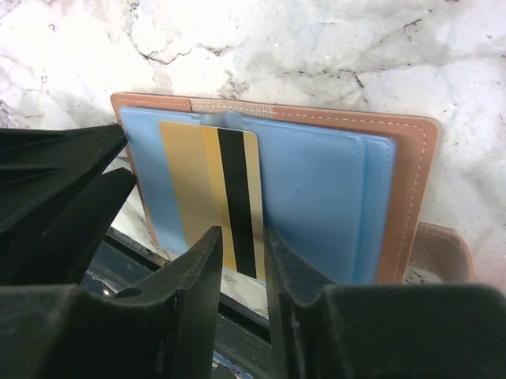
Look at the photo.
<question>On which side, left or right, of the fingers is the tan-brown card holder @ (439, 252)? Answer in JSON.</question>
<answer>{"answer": "right"}</answer>
